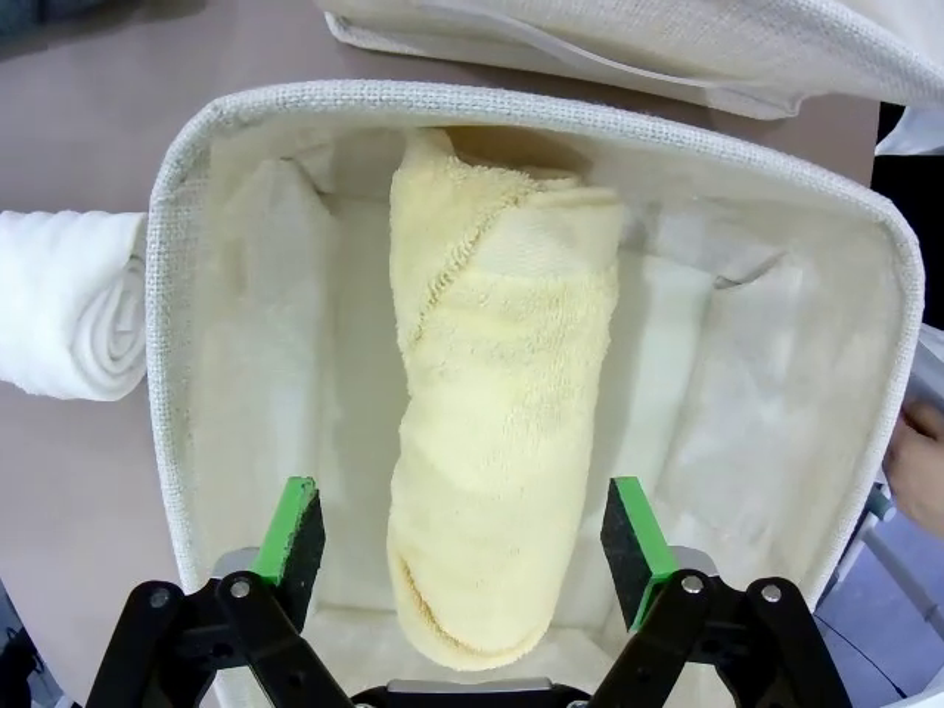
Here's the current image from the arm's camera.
**Question:** Width of the yellow towel at pixel <494, 400> please. Roughly is fine.
**Answer:** 6 cm

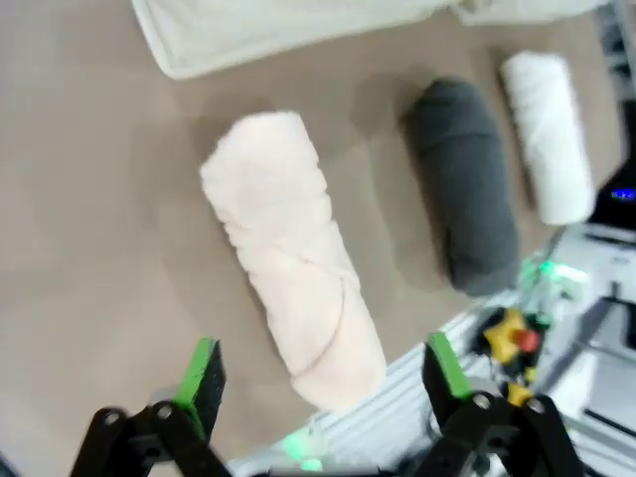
**Question:** Width of the pale pink towel at pixel <294, 253> please. Roughly is fine.
**Answer:** 7 cm

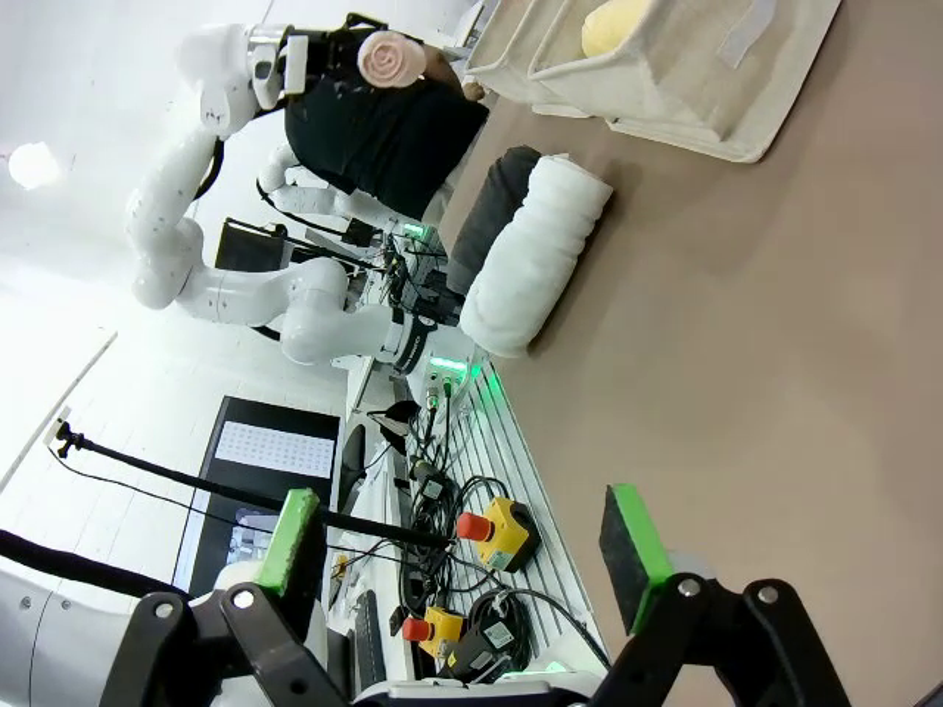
**Question:** Width of the white towel at pixel <537, 251> please. Roughly is fine.
**Answer:** 9 cm

